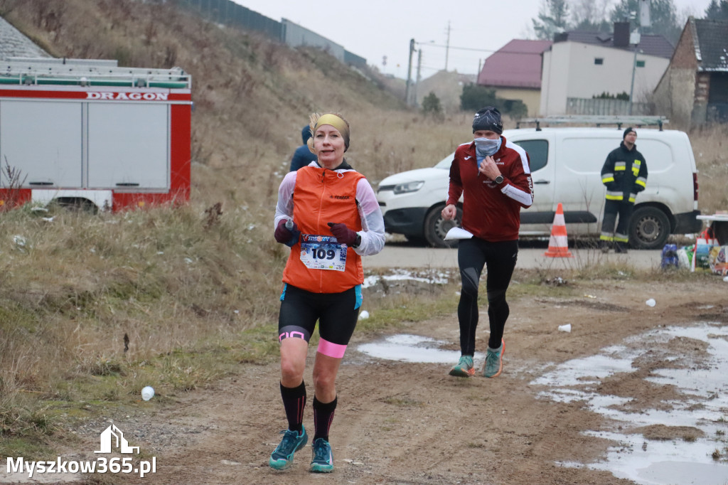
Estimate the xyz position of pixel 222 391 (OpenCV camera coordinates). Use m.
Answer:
(-1.05, 1.11, 6.46)

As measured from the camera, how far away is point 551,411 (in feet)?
20.5

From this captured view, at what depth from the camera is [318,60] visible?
58.0 metres

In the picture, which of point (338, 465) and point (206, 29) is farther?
point (206, 29)

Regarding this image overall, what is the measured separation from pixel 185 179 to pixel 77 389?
9.57m

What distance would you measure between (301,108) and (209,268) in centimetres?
2878

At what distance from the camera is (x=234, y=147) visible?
27375 mm

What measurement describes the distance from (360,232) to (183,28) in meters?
34.6

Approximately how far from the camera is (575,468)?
197 inches

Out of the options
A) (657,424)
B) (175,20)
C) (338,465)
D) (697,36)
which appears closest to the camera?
(338,465)

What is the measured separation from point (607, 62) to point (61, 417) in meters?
73.7

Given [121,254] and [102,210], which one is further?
[102,210]

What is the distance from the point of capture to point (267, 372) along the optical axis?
23.4 feet

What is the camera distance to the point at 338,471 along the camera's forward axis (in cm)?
480

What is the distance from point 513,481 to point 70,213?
28.5 feet

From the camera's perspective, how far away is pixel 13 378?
18.6 ft

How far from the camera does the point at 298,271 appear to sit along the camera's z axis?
4.80 metres

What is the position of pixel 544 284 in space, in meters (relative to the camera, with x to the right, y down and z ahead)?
(2.52, 0.59, 12.14)

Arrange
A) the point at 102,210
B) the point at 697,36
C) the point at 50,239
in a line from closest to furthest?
the point at 50,239 → the point at 102,210 → the point at 697,36

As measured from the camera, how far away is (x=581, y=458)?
521cm

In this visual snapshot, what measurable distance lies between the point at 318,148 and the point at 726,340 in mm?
5858

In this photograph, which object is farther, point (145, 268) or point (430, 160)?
point (430, 160)

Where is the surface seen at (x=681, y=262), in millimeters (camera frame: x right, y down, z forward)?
(4831, 308, 13242)
